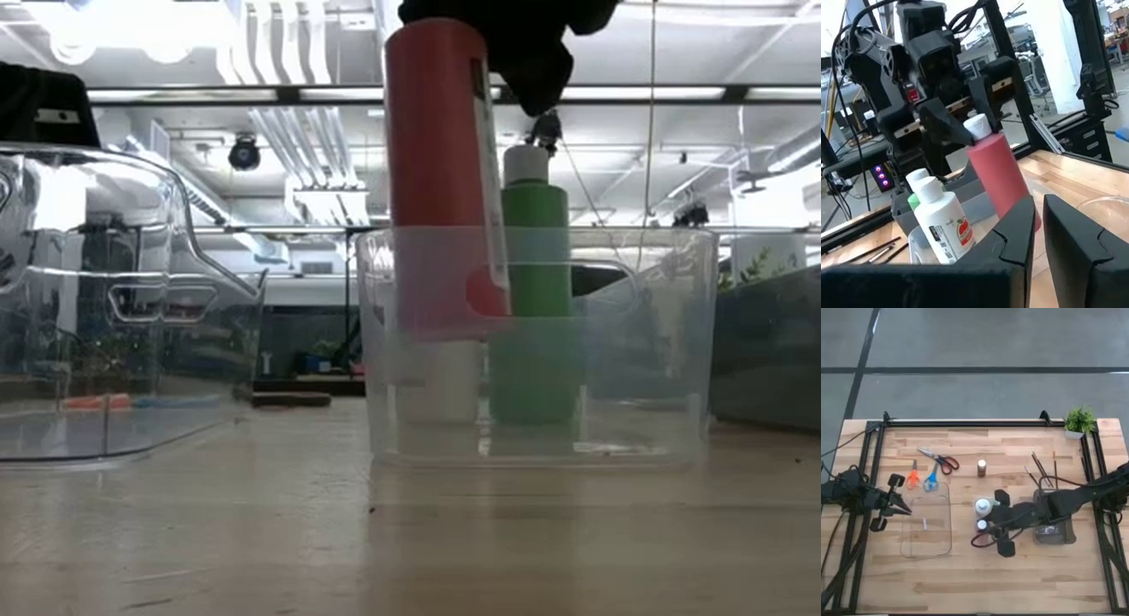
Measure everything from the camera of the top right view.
### How far is the white bottle located at (945, 224) from the end of the gripper fingers? Roughly is fine. Tell me briefly.
24cm from the fingertips.

